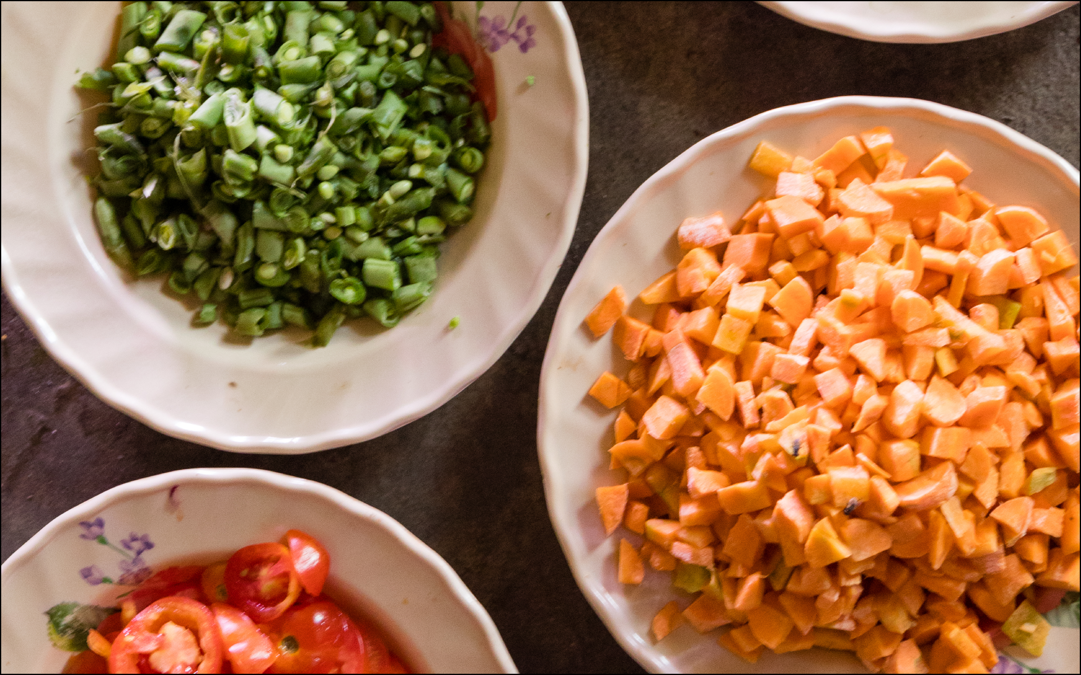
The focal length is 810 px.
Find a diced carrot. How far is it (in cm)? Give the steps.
Position in the image: (919, 196)
Opposite edges: (871, 188), (957, 198)
Size in the image = √((957 - 871)² + (198 - 188)²) = 87 px
True size ≈ 3.3 cm
Distance from the camera = focal length × true size / size in the image = 810 × 3.3 / 87 = 30.7 cm
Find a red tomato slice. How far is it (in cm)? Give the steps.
Position in the image: (262, 581)
Opposite edges: (251, 546), (274, 619)
Size in the image = √((274 - 251)² + (619 - 546)²) = 77 px
True size ≈ 2.9 cm
Distance from the camera = focal length × true size / size in the image = 810 × 2.9 / 77 = 30.5 cm
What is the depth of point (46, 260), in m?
0.307
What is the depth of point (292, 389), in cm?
32.3
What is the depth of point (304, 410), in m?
0.318
